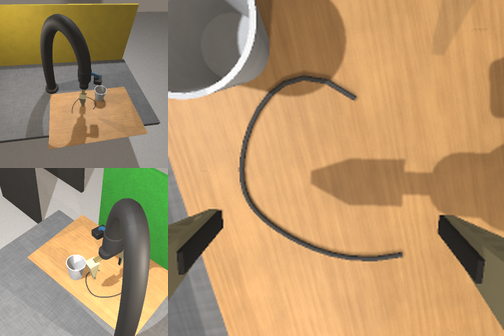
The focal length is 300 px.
In camera coordinates, the cup seen at [179, 14] has a depth of 18 cm.
The vector from the cup seen at [179, 14] to the spot at pixel [215, 72] has a length of 5 cm.
Of the spot at pixel [327, 312] and the spot at pixel [211, 102], the one farther from the camera is the spot at pixel [327, 312].
In this image, the depth of the spot at pixel [273, 288] is roughly 26 cm.
The range from the camera to the spot at pixel [206, 314] is 27 cm.
